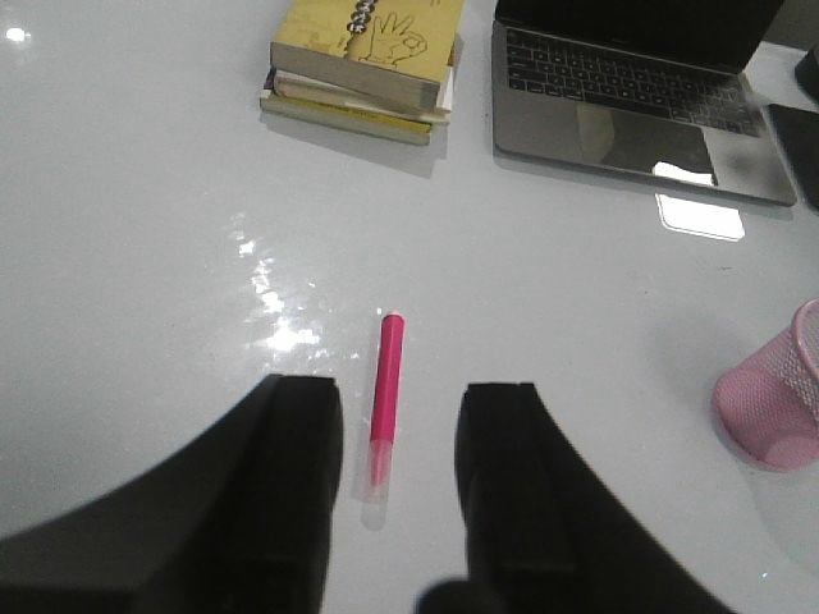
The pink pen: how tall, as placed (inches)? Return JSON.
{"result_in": 0.6}
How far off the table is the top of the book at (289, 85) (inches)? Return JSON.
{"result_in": 1.3}
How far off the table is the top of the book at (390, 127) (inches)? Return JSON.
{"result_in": 0.6}
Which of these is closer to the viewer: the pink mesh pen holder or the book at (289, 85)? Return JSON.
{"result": "pink mesh pen holder"}
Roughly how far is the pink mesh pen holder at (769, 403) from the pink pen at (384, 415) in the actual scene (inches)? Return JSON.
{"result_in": 10.0}
